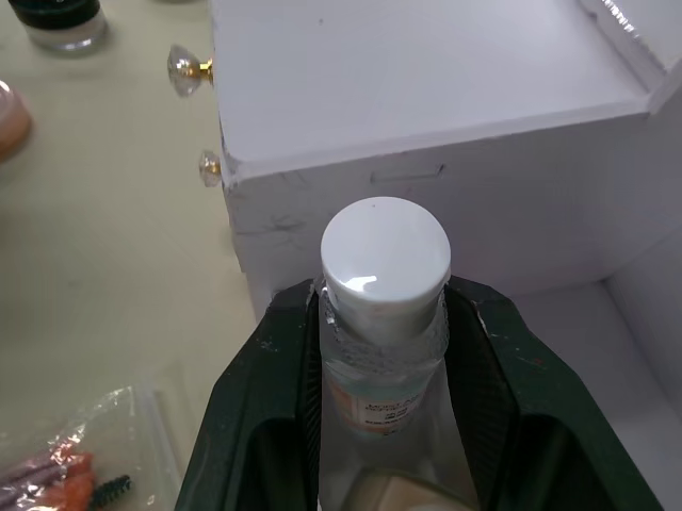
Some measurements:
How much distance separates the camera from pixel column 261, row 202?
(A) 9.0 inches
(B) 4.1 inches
B
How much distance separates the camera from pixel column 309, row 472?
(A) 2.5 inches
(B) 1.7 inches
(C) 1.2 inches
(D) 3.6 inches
A
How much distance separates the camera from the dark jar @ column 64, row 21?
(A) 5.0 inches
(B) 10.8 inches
B
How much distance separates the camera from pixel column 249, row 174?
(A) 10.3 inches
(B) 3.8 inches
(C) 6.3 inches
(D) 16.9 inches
B
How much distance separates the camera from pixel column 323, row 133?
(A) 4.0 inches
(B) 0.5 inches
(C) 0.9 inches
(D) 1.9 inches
A
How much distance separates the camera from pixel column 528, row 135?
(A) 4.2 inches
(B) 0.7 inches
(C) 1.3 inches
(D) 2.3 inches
A
